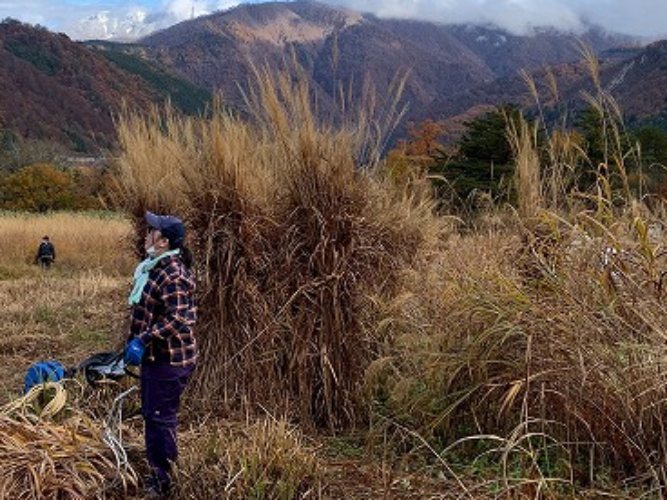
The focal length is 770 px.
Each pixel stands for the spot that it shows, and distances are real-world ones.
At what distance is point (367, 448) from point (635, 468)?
1.50 metres

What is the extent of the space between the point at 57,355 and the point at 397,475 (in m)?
4.49

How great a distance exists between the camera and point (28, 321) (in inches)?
364

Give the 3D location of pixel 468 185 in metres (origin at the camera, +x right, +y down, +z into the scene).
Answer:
(2.93, -1.43, 16.99)

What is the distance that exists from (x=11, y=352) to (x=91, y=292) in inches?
152

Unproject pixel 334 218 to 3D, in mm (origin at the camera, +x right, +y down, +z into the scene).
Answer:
(0, -223, 5302)

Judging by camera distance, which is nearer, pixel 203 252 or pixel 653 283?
pixel 653 283

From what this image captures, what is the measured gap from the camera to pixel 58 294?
451 inches

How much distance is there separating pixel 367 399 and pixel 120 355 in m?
1.93

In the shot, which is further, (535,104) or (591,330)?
(535,104)

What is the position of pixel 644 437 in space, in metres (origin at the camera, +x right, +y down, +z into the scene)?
(1.55, 0.93, 4.05)

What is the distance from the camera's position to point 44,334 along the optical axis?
841 cm

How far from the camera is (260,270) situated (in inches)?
213

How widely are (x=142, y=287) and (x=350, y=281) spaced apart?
5.27 feet

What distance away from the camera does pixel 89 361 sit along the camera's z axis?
5855 mm

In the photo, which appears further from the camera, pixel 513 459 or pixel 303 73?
pixel 303 73

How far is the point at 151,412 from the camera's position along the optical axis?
419cm

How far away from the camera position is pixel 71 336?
841cm

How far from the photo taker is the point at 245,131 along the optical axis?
5.59 meters

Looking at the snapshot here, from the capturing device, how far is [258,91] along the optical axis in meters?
5.65

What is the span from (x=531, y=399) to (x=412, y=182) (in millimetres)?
2526
